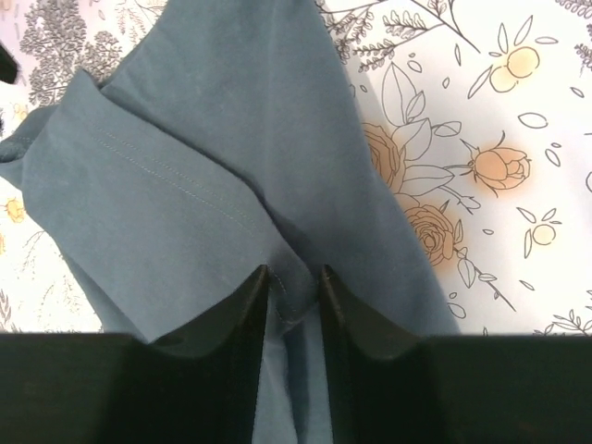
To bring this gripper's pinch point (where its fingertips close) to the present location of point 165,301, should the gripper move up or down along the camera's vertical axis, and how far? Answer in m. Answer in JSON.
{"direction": "down", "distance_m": 0.020}

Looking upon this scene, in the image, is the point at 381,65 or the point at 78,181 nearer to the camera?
the point at 381,65

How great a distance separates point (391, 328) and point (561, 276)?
93mm

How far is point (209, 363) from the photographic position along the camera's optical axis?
0.174ft

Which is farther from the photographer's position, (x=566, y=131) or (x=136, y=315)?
(x=136, y=315)

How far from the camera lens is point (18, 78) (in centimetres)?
23.9

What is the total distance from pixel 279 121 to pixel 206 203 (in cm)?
5.3

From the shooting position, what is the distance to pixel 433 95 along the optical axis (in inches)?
5.67

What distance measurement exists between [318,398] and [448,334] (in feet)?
0.21

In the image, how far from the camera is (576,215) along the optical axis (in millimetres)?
130

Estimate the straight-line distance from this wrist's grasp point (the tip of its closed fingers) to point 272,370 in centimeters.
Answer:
4.8

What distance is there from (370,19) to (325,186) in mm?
73

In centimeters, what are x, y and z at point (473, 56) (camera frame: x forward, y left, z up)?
(13.7, -6.7, 6.4)

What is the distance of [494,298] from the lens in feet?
0.47

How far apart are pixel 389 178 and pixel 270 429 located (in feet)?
0.42

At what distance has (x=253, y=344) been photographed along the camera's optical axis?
10.0 centimetres

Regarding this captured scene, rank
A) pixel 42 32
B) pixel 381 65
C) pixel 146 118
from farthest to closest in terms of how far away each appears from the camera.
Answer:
pixel 42 32 → pixel 146 118 → pixel 381 65

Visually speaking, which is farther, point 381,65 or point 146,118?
point 146,118

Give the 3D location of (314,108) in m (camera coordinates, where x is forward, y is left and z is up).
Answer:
(0.142, -0.007, 0.046)

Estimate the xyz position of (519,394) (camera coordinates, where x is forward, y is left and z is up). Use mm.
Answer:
(31, -19, -14)

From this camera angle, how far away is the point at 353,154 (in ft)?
0.46

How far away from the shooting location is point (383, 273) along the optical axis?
14.0cm

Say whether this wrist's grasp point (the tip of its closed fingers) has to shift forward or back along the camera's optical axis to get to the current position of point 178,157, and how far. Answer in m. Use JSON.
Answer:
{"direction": "forward", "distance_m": 0.024}

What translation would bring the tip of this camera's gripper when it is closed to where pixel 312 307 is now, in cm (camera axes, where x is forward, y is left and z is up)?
(0.8, -0.8, -1.6)

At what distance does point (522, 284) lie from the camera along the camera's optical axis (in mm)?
140

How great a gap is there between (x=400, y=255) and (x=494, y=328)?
2.03 inches

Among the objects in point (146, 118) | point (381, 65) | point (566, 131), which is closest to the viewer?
point (566, 131)
